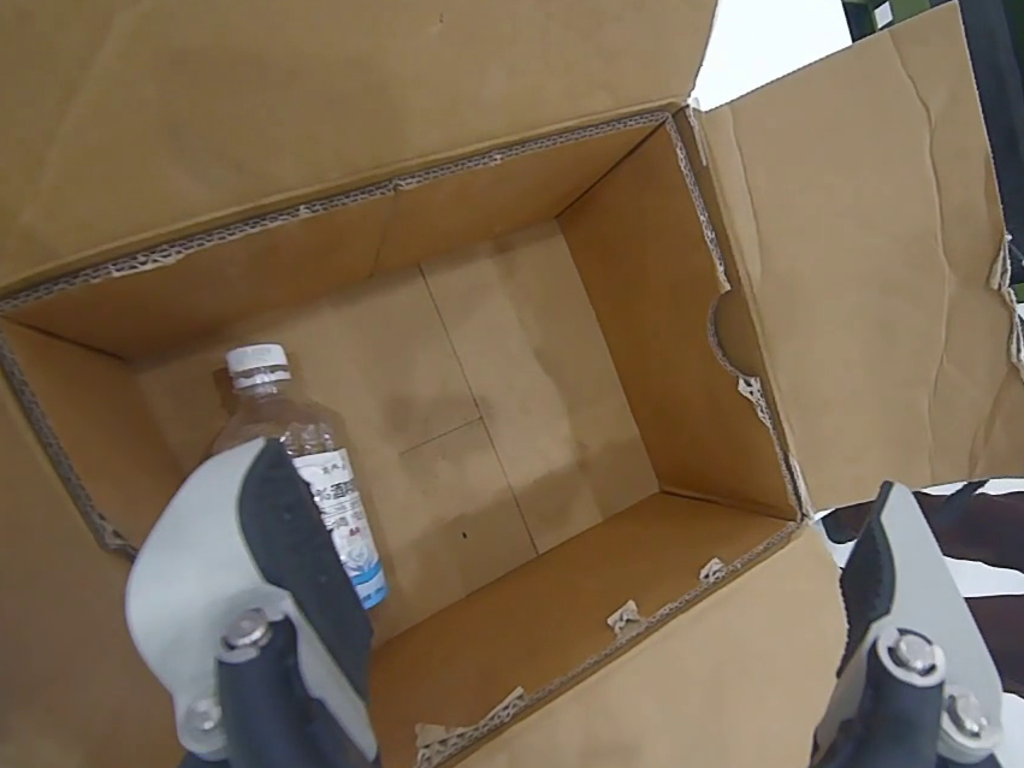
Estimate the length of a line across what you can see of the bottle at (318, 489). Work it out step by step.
Real span: about 13.5 cm
Endpoints: (232, 381), (383, 570)
Apparent span = sqrt((383 - 232)^2 + (570 - 381)^2) = 242 px
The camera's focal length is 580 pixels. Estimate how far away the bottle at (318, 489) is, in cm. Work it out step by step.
Depth = focal length * real span / apparent span = 580 * 13.5 / 242 = 32.4 cm
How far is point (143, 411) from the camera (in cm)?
30.5
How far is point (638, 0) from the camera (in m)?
0.220
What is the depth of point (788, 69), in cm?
50.8
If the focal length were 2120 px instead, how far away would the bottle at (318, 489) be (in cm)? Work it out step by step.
Depth = focal length * real span / apparent span = 2120 * 13.5 / 242 = 118.3 cm
